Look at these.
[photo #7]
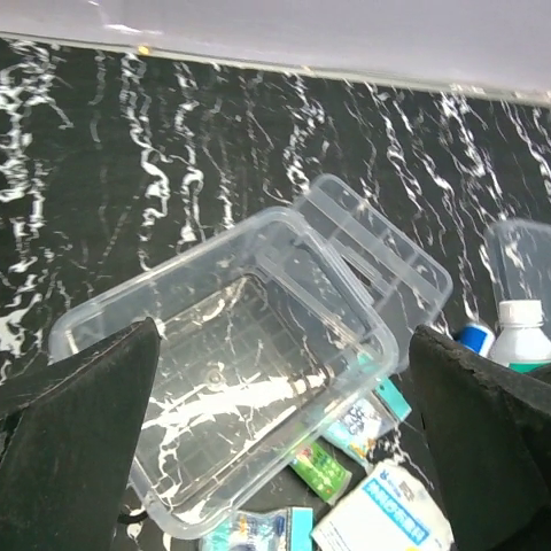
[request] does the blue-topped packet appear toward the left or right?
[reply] right
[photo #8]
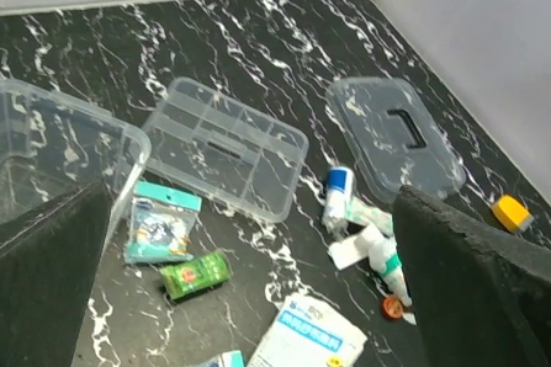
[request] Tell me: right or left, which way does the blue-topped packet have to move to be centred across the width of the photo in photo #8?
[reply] right
